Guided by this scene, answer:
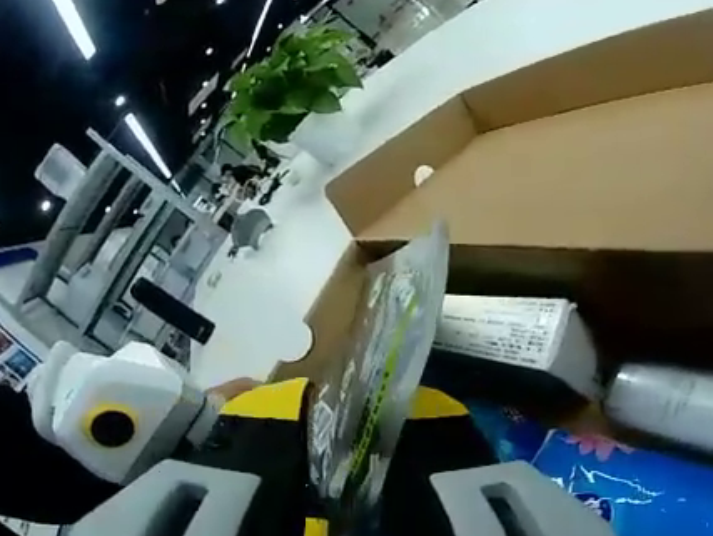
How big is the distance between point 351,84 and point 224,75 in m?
5.373

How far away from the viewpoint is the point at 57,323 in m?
2.031

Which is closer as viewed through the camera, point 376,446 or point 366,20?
point 376,446

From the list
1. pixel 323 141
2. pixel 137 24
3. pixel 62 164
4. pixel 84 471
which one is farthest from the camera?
pixel 137 24

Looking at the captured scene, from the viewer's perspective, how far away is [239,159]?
531.3 cm

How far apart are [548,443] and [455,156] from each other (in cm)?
21.2

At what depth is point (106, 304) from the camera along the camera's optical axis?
2.305m

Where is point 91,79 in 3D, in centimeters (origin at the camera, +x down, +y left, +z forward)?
(-180.1, 264.4, 237.2)

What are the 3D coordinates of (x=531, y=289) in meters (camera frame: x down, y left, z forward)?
(0.010, -0.070, 0.128)

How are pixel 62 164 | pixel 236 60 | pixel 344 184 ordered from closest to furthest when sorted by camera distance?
pixel 344 184, pixel 62 164, pixel 236 60

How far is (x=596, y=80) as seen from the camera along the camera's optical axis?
16.1 cm

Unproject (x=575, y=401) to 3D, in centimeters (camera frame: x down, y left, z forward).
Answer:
(6.5, -10.1, 13.2)

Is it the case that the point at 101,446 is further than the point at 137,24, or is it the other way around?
the point at 137,24

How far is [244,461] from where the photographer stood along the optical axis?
6.7cm

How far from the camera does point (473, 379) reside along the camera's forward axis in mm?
157

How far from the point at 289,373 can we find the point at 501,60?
478 millimetres

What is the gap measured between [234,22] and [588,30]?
5426 mm

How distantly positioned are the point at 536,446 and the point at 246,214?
36.51 inches

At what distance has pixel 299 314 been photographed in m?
0.458

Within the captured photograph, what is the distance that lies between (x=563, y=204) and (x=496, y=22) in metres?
0.615

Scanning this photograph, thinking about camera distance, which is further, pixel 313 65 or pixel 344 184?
pixel 313 65

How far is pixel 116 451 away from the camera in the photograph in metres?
0.121

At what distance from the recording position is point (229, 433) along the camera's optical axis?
0.076 metres
